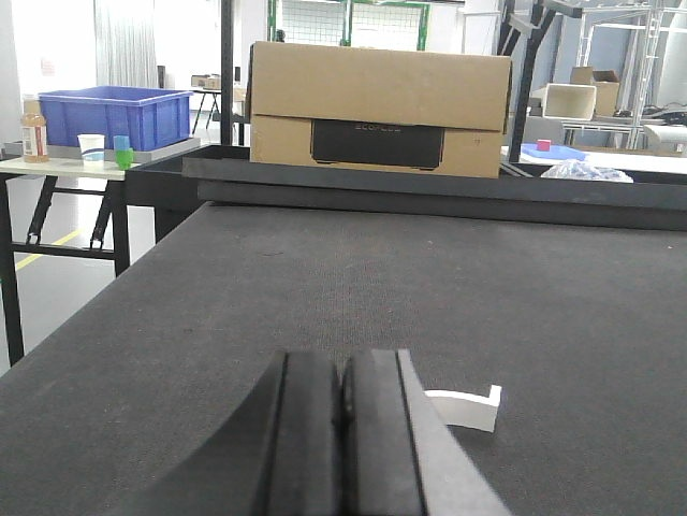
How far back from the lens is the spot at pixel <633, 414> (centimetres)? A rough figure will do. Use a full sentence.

In this image, the depth of the spot at pixel <633, 414> is roughly 41 cm.

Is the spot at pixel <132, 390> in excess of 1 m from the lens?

no

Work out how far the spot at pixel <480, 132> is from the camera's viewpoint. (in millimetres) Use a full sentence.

In camera coordinates, the spot at pixel <480, 132> has a depth of 964 mm.

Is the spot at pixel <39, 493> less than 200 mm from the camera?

no

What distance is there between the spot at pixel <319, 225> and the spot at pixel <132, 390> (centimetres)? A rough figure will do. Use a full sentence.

The actual distance between the spot at pixel <319, 225> and the spot at pixel <132, 390> is close to 51 cm.

